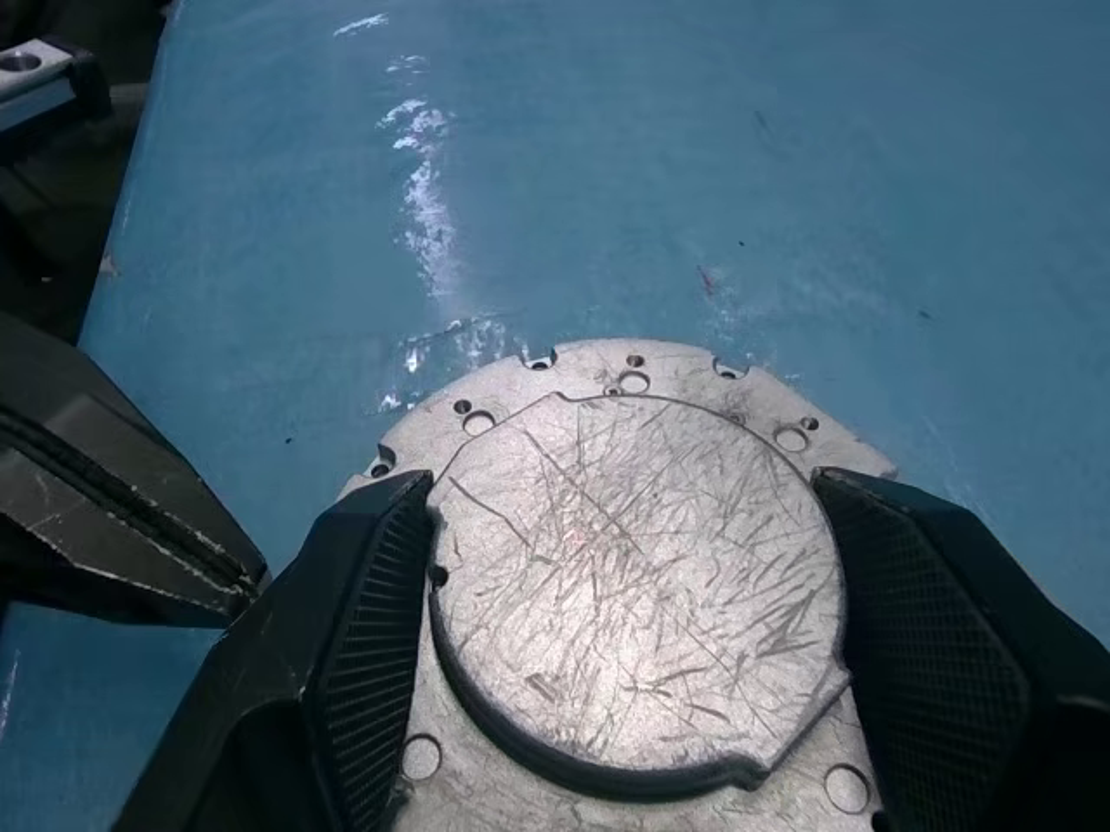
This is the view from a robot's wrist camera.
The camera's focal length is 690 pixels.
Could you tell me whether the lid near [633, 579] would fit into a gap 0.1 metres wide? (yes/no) Yes.
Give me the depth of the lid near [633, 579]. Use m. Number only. 0.088
